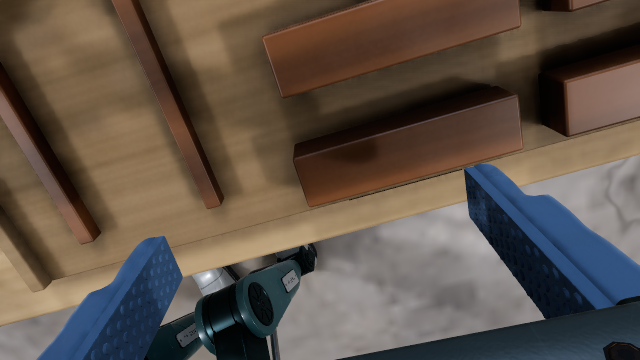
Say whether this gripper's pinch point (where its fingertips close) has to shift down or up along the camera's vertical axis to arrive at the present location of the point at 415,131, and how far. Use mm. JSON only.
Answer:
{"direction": "up", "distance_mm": 38}

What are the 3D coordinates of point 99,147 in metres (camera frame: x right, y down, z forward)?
(-0.108, -0.016, 0.199)

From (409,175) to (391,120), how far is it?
0.027 meters

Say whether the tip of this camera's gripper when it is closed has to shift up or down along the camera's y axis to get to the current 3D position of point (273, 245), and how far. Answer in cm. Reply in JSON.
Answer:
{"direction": "down", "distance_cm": 2.1}

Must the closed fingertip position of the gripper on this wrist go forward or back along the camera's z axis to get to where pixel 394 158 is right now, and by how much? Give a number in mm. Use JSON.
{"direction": "forward", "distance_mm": 29}

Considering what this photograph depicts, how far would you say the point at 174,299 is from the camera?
4.053 ft

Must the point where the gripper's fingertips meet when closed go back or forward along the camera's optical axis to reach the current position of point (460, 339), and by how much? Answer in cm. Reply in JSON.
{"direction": "back", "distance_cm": 9.1}

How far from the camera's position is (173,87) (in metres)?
0.184

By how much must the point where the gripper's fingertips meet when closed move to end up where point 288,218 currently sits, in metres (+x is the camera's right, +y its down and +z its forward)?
(-0.016, 0.005, 0.075)

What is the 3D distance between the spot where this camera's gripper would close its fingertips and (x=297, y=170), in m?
0.038

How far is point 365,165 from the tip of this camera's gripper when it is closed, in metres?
0.044

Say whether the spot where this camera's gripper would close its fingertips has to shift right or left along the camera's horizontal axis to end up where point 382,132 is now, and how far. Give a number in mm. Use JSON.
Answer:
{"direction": "right", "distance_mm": 29}

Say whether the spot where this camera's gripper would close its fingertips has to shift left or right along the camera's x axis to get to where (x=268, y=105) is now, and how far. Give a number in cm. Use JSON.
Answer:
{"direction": "left", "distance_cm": 2.3}

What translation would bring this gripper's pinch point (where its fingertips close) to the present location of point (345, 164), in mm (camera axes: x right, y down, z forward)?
(13, -24, 30)

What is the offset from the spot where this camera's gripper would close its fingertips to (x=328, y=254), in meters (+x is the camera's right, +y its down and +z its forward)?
(0.026, 0.199, 1.030)

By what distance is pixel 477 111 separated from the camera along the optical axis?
0.568ft

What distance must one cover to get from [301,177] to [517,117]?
0.317 ft

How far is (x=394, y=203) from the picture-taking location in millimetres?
225

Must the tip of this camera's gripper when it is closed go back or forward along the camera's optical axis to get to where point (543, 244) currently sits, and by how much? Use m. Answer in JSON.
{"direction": "back", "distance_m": 0.056}
